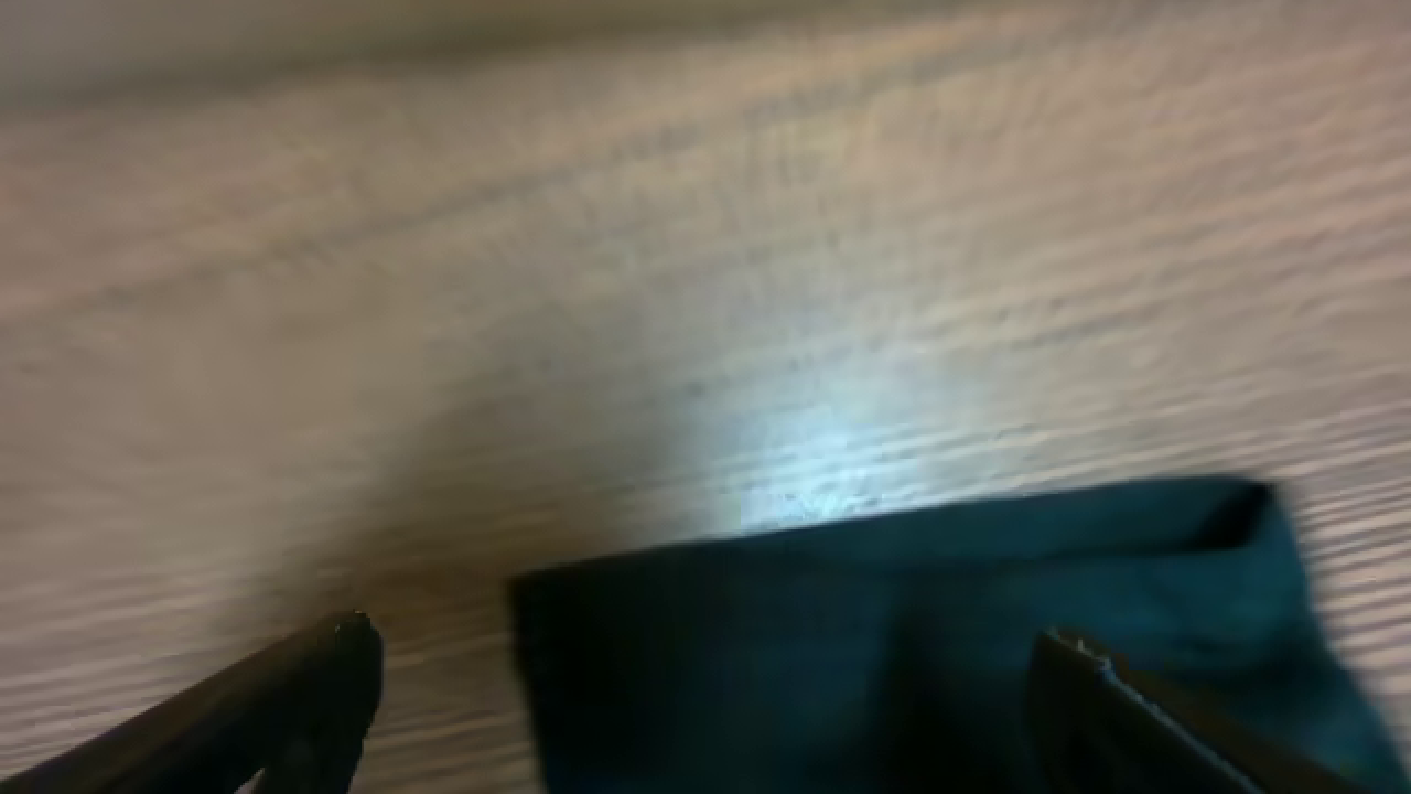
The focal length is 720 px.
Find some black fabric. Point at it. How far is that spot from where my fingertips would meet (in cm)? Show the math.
Where the fingertips would meet: at (700, 652), depth ≈ 9.5 cm
Black fabric: at (781, 662), depth ≈ 13.4 cm
Ahead = object depth − fingertip depth = 13.4 − 9.5 = 3.9 cm
Right of the fingertips ≈ 1.5 cm
Down from the fingertips ≈ 1.6 cm
Distance = √(ahead² + right² + down²) = √(3.9² + 1.5² + 1.6²) = 4.5 cm
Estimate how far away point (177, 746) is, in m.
0.061
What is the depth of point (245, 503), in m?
0.136
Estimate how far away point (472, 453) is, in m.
0.140
